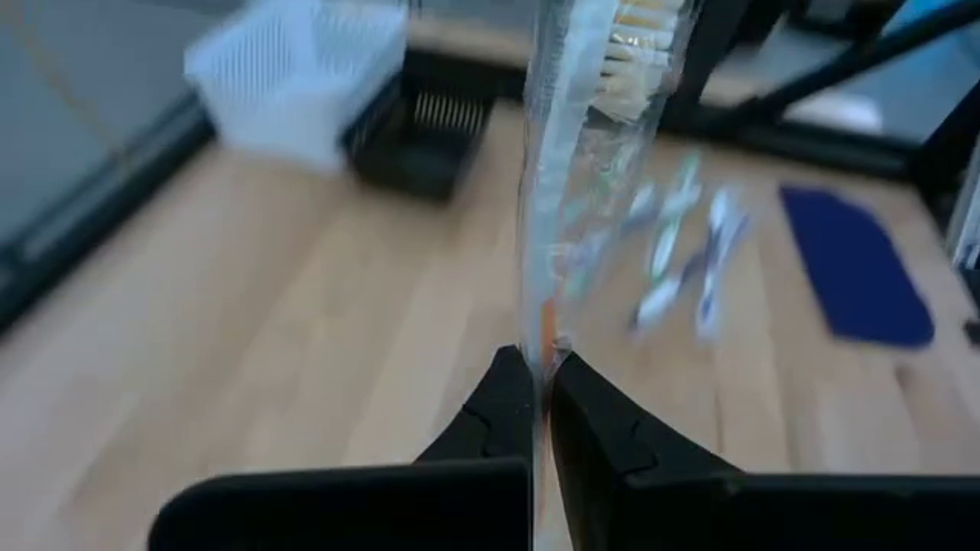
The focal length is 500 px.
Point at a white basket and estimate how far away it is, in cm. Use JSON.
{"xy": [287, 69], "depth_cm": 55.0}
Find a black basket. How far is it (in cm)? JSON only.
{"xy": [414, 140], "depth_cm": 51.4}
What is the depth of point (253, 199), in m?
0.439
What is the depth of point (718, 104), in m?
0.562
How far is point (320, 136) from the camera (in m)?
0.436
